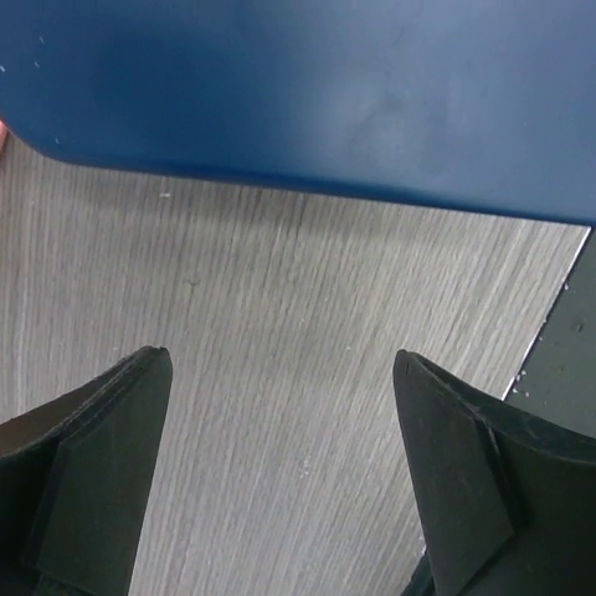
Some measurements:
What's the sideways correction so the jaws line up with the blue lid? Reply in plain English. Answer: It's 6.3 cm to the right.
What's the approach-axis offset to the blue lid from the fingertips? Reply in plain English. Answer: Estimated 2.6 cm.
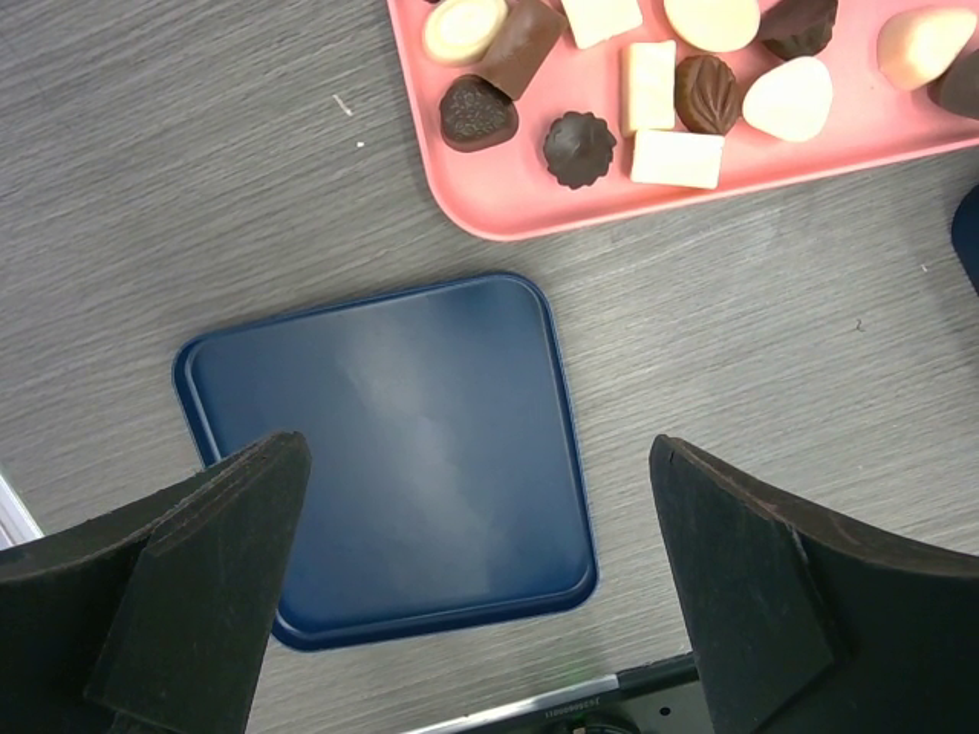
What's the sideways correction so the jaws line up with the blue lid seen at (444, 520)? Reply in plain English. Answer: It's 2.1 cm to the left.
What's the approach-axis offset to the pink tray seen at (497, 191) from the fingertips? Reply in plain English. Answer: Estimated 15.1 cm.
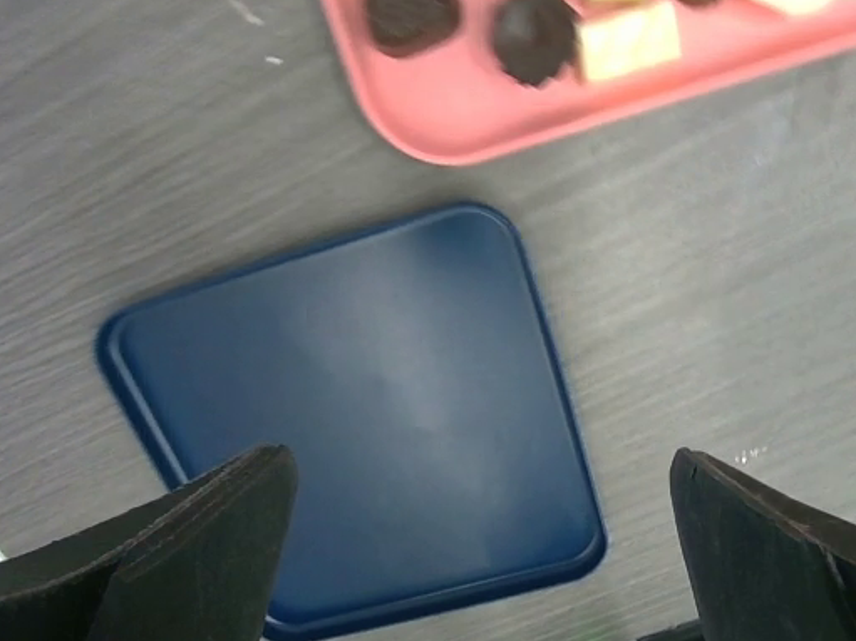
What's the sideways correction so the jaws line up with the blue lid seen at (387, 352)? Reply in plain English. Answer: It's 4.2 cm to the left.
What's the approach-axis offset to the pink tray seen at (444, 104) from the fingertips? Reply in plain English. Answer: Estimated 15.0 cm.
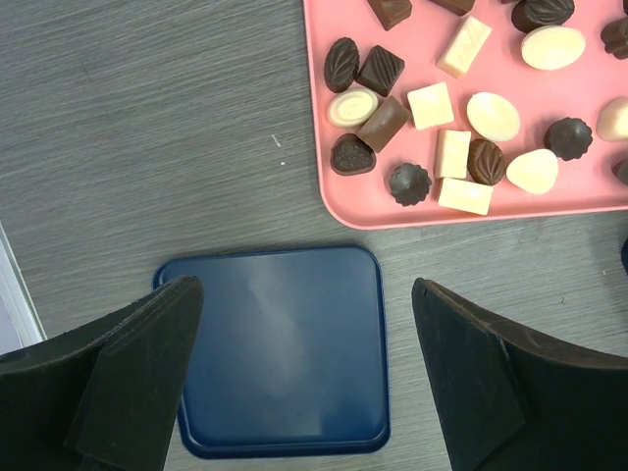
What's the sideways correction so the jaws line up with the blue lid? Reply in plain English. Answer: It's 1.9 cm to the left.
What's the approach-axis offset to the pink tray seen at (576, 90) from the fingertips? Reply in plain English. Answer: Estimated 17.0 cm.
